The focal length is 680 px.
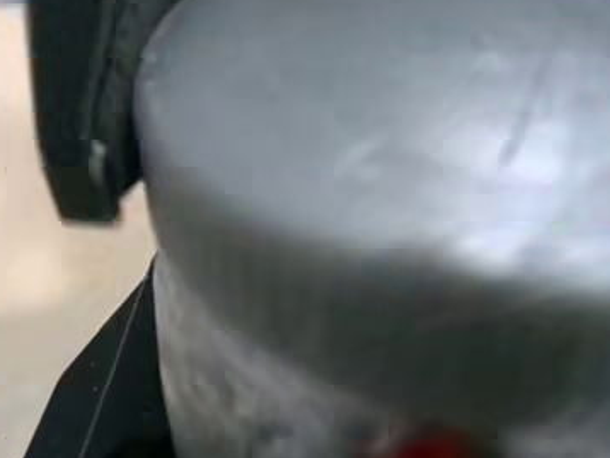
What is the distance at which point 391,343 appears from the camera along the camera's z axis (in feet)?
0.176

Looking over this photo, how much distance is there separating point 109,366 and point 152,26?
0.111 feet

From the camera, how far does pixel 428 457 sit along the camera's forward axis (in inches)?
2.30

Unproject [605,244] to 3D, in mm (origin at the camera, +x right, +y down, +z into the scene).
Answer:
(23, 1, 50)

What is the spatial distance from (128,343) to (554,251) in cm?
4.5

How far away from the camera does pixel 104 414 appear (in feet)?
0.210

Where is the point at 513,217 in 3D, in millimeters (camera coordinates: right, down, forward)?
(16, -1, 51)

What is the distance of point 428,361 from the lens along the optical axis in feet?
0.176

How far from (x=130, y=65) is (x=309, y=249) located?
0.024 meters

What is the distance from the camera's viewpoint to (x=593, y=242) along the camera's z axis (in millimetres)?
50

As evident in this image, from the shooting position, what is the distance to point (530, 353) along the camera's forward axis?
51 mm

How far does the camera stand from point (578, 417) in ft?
0.181

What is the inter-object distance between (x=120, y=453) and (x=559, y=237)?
1.65 inches

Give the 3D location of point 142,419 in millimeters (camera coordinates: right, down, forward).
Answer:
(-15, 18, 63)

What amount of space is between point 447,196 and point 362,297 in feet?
0.033

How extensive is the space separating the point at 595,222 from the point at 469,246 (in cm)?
1.0

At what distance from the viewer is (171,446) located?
2.47 inches

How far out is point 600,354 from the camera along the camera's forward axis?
51mm
